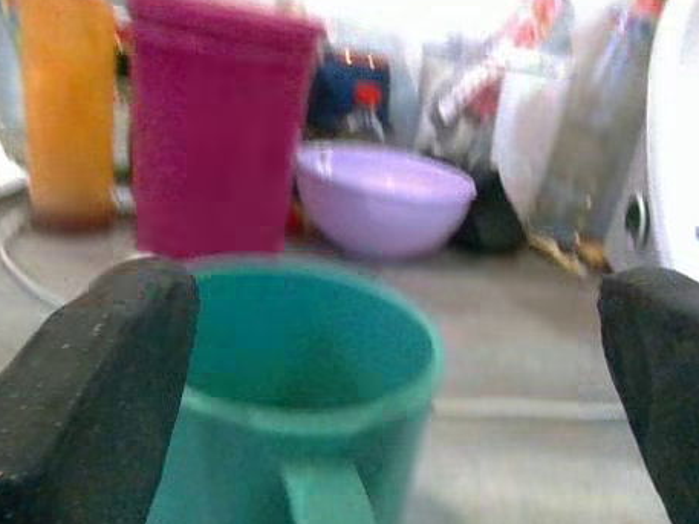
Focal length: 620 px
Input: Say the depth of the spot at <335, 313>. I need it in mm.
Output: Close to 211mm.
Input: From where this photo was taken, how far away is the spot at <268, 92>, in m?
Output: Estimated at 0.321m.
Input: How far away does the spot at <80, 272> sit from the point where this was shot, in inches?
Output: Depth: 14.3in.
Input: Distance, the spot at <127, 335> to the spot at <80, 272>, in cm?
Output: 31.8cm
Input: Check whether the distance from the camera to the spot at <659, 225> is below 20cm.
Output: No
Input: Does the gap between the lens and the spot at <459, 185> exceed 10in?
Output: Yes
